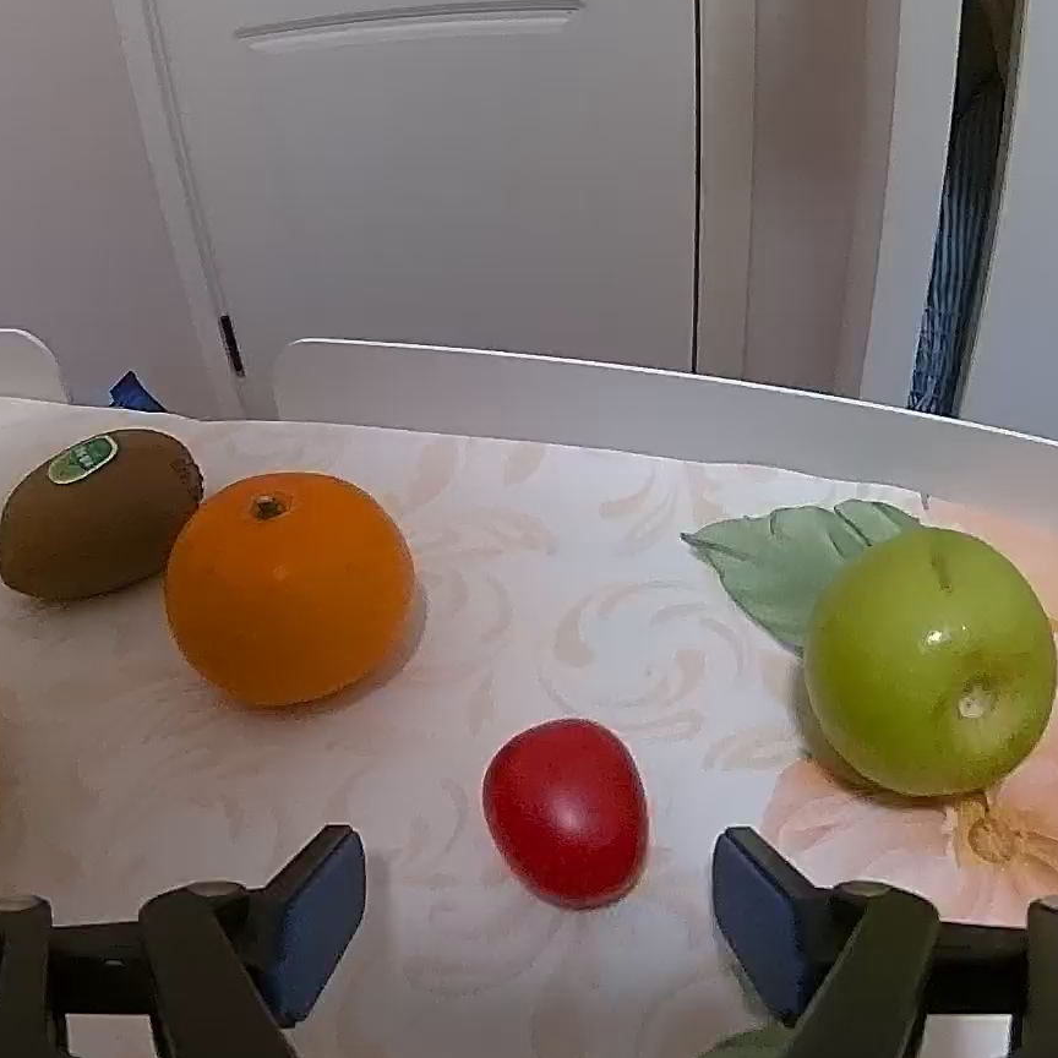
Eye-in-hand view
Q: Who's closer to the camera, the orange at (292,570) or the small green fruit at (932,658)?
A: The small green fruit
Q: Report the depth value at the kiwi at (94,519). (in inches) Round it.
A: Approx. 9 inches
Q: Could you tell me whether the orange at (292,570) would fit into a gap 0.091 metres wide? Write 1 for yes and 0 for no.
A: 1
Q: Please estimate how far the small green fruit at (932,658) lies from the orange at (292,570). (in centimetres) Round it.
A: Approx. 13 centimetres
